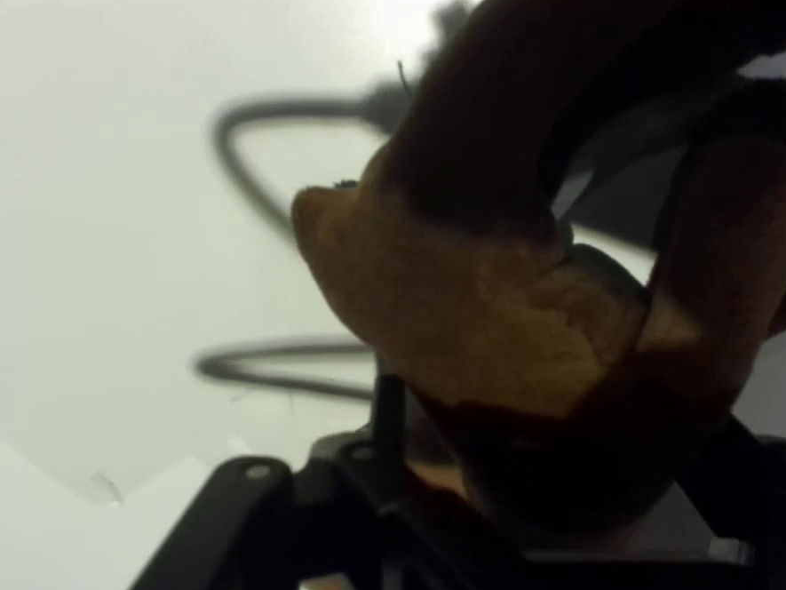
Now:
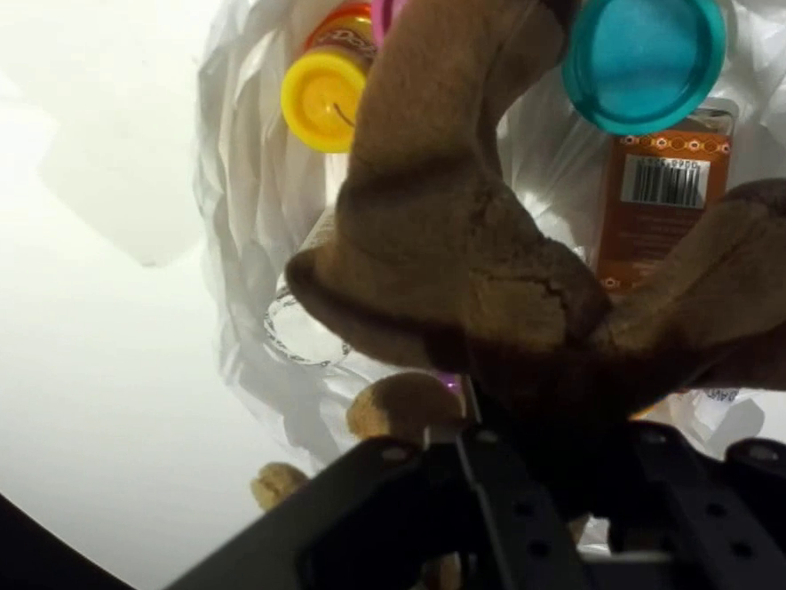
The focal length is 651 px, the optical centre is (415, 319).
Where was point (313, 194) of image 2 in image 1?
out of view
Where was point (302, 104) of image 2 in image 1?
out of view
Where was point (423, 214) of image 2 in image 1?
moved
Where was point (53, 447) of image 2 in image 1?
out of view
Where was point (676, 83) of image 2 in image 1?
out of view
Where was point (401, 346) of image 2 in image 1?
moved
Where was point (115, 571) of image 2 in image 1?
out of view
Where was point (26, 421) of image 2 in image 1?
out of view
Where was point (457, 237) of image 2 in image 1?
moved
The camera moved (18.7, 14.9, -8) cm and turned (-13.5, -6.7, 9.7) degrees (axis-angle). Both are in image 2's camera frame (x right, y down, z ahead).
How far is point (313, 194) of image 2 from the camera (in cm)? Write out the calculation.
Match in image 1: out of view, so can't triangulate
Estimated depth: about 32.7 cm
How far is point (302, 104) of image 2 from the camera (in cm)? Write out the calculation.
Match in image 1: out of view, so can't triangulate
Estimated depth: about 25.0 cm
